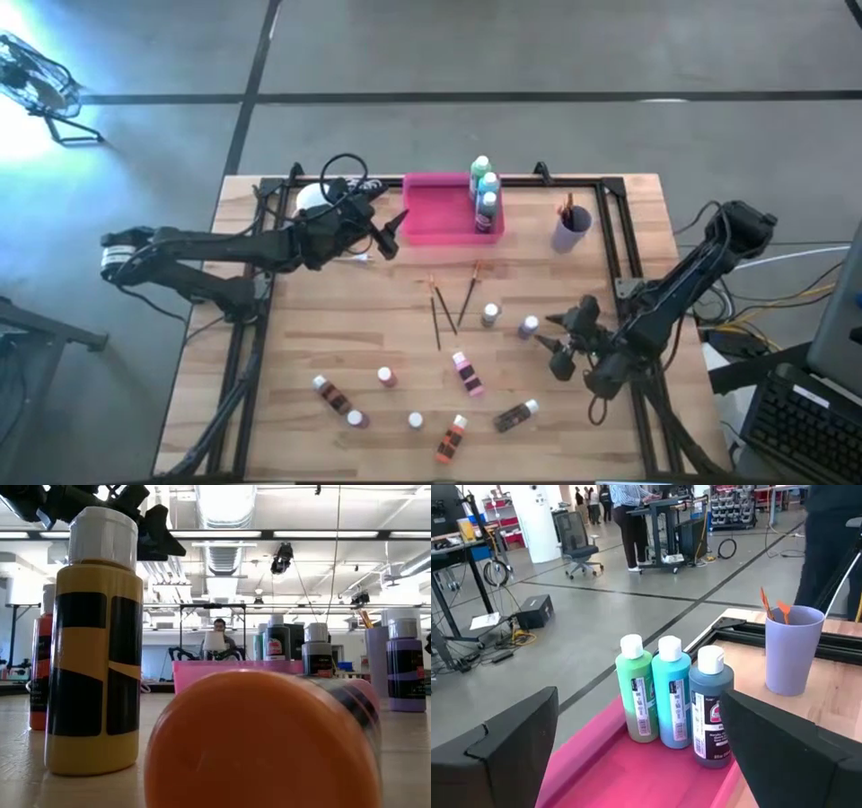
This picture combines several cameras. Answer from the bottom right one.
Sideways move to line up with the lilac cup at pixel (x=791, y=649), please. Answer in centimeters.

right by 25.3

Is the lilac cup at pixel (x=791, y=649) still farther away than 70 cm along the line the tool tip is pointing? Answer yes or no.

no

